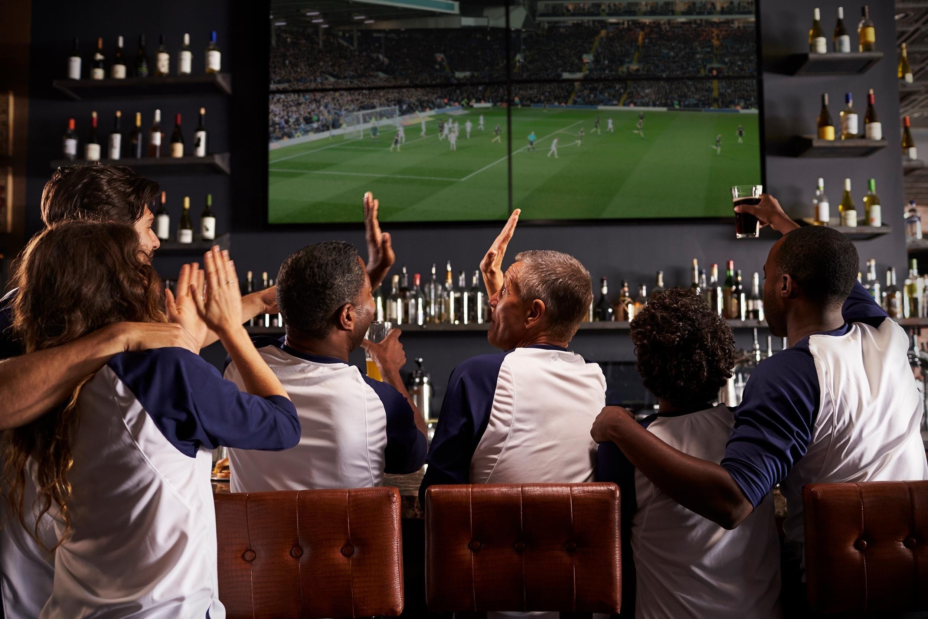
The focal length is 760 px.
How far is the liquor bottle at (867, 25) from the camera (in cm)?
400.4
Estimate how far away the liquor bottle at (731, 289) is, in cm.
409.8
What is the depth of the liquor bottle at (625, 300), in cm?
408.6
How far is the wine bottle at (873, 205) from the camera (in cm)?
395.7
